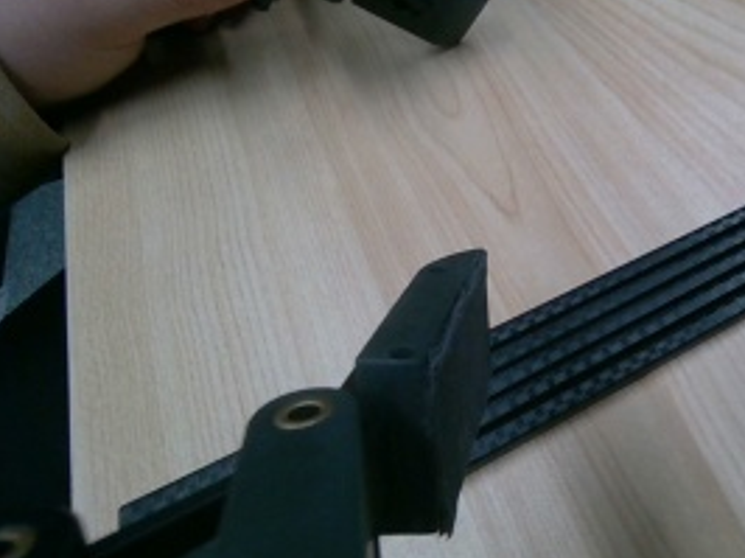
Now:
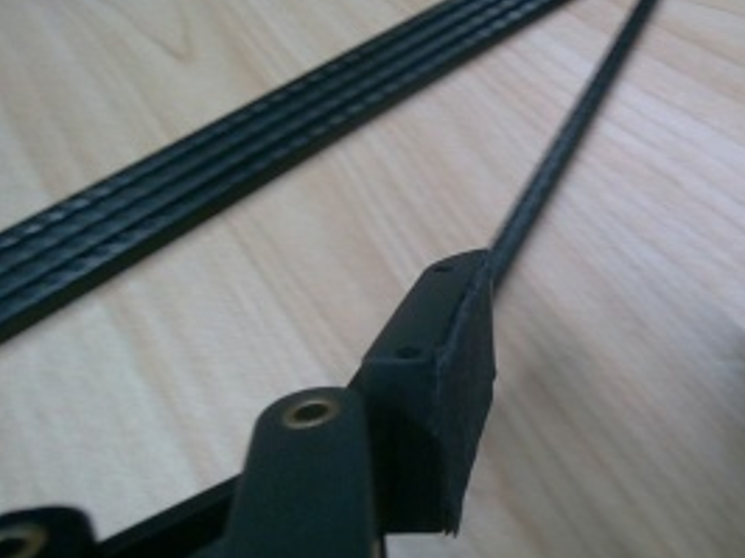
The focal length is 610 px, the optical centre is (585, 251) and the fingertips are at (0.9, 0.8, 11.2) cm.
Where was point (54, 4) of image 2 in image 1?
[398, 140]
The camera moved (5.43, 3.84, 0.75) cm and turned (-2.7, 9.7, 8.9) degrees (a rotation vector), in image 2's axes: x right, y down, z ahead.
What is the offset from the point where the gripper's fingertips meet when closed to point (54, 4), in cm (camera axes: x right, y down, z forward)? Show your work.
Match in image 1: (398, 140)
Lens distortion: small
Corrected for the turn = (398, 140) rotated by (2.7, -9.7, -8.9) degrees = (257, 142)
Disparity in x = 257 - 54 = 203 px
Pixels from centre = 257 - 585 = -328 px
Depth = (focal length * move right - pixels from centre * move ahead) / disparity = (610 * 5.43 - (-328) * 0.75) / 203 = (3312.3 - (-246)) / 203 = 3558.3 / 203 = 17.5 cm
Right of the camera ~ -15.4 cm
Down from the camera ~ -7.2 cm
From the fingertips = (right, down, depth) - fingertips = (-15.4, -7.2, 17.5) - (0.9, 0.8, 11.2) = (-16.3, -8.0, 6.3) cm
Between the fingers? no
